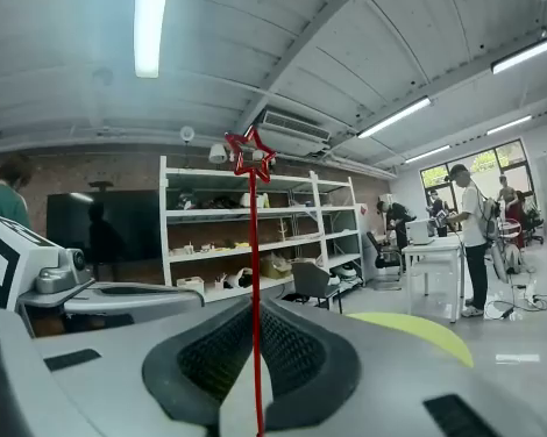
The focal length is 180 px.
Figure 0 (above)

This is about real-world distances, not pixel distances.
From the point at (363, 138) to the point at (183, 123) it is 3.8m.
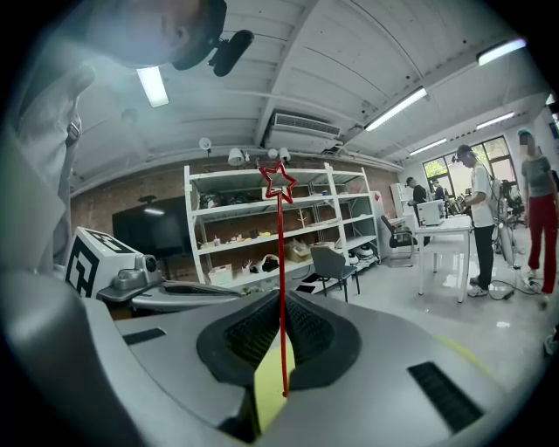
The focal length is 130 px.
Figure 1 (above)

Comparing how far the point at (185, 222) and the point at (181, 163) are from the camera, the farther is the point at (181, 163).
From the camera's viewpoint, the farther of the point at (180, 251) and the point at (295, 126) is the point at (295, 126).
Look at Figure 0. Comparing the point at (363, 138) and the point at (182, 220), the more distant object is the point at (363, 138).
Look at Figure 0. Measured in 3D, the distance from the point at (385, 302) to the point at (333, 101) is 3.2m.
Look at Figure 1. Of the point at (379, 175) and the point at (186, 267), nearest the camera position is the point at (186, 267).
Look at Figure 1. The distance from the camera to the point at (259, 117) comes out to 1.8m.
